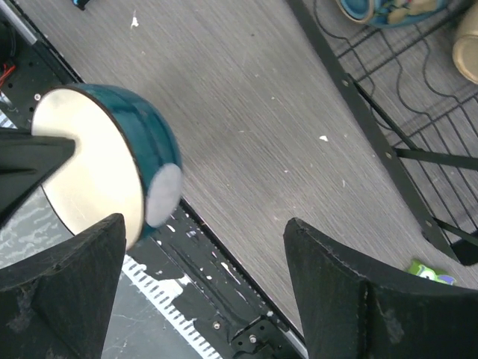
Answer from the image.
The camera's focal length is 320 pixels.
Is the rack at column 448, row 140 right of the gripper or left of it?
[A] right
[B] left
[A] right
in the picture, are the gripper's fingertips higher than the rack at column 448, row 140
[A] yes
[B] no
[B] no
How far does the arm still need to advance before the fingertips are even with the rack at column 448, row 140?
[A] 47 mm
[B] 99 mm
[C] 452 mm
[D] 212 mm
[D] 212 mm
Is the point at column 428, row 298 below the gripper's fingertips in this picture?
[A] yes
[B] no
[A] yes
